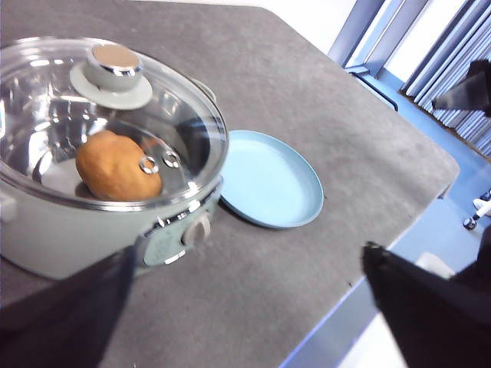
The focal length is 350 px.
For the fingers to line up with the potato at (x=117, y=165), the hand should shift thirteen centimetres to the left.
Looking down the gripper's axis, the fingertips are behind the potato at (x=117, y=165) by twenty-one centimetres.
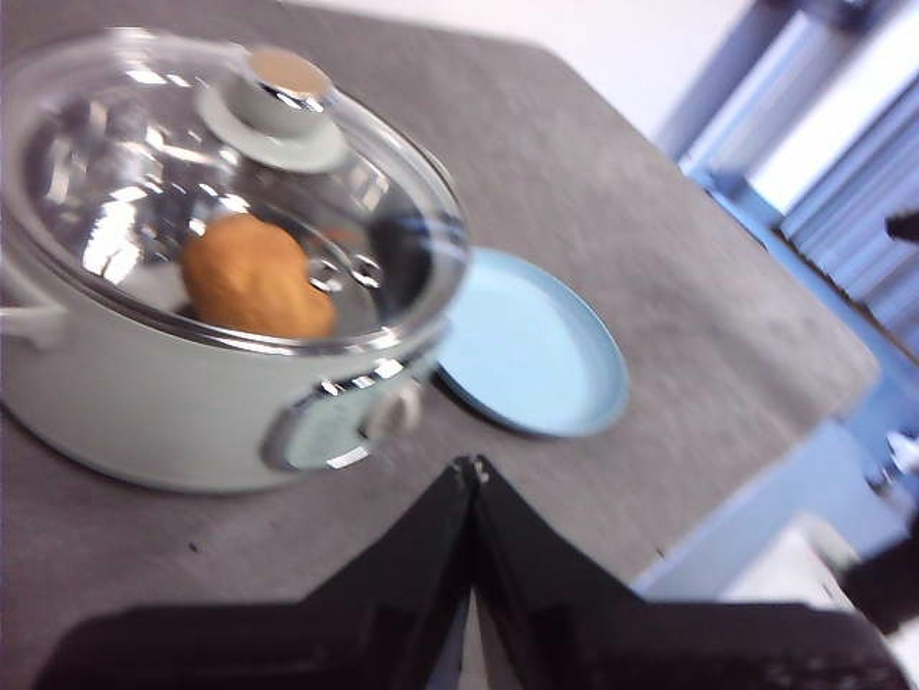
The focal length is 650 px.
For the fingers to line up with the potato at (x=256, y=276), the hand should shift eleven centimetres to the left.
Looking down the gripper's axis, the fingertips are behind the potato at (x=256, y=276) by twenty-one centimetres.
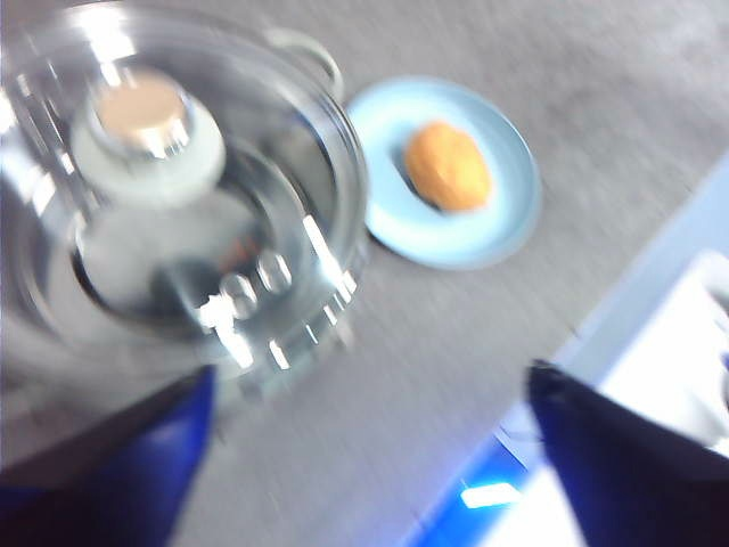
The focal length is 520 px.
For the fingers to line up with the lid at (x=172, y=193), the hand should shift ten centimetres to the left.
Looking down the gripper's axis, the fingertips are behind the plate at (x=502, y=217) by thirty-seven centimetres.
